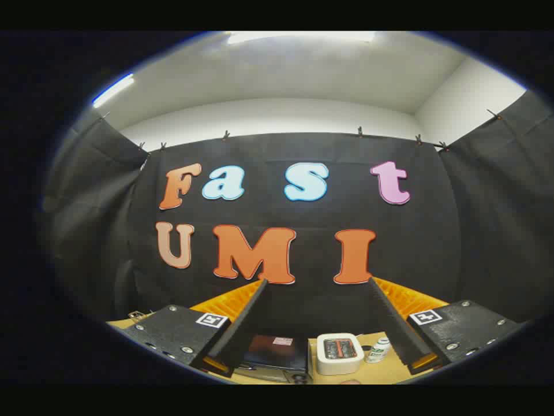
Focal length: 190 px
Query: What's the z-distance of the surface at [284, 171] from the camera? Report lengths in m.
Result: 1.011 m.
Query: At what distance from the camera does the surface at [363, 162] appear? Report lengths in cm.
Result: 95.5 cm.
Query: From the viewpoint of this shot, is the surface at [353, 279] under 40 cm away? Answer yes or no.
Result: No.
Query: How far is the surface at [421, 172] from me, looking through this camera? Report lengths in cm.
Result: 88.6 cm.
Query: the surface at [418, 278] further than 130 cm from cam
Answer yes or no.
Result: No.
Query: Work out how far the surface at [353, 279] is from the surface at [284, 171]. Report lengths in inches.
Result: 28.7 in.
